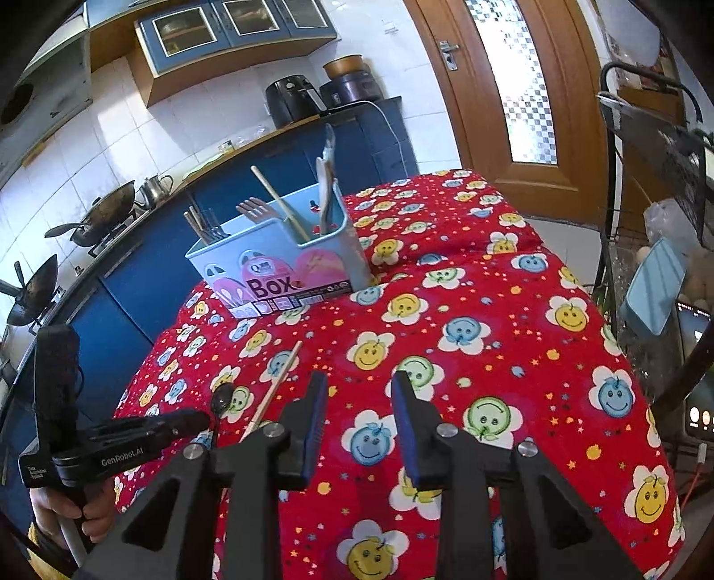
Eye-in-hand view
The distance between the lens and pixel (334, 79) is 108.7 cm.
Measured from the camera, pixel (232, 197) is 78.1 cm away.
The distance separating pixel (385, 439) and pixel (162, 270) is roughly 81.9 cm.
Of the two, pixel (475, 512) and pixel (385, 439), the farther is pixel (385, 439).
From the viewpoint of this photo, pixel (533, 170) is 106.3 cm away.
The z-distance from the camera to pixel (565, 229) is 110.1 cm.
The camera depth at pixel (162, 270) is 66.8 cm.
